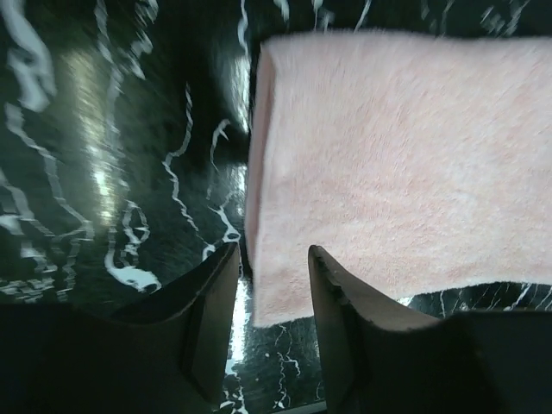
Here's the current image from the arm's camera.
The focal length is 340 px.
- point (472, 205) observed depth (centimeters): 23.0
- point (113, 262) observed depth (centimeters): 19.4
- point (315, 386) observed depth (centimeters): 31.4
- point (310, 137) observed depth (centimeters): 18.2
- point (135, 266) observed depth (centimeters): 20.0
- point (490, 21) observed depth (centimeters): 18.7
